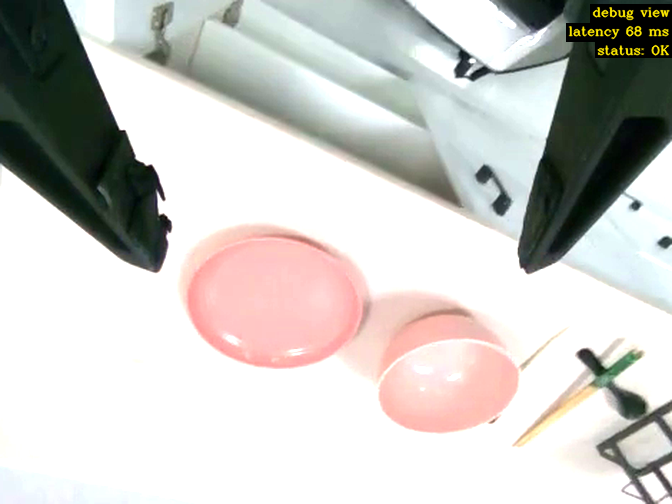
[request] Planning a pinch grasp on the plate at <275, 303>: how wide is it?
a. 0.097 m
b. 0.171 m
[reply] b. 0.171 m
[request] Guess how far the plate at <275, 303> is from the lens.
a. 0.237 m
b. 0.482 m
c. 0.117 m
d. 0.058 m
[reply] b. 0.482 m
